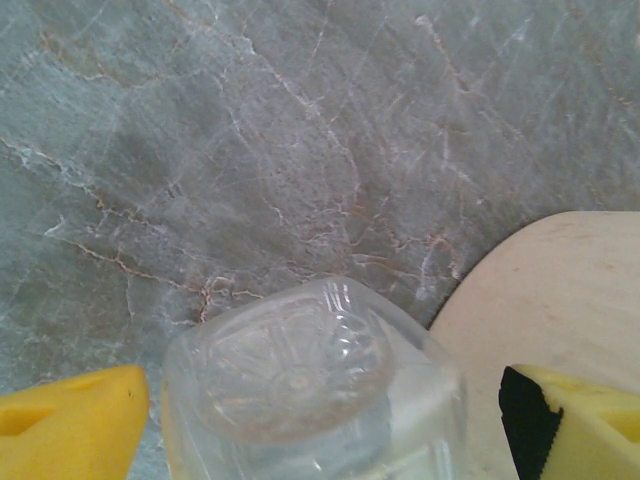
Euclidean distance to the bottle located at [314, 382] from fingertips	3.4 centimetres
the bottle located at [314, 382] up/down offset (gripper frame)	down: 2.4 centimetres
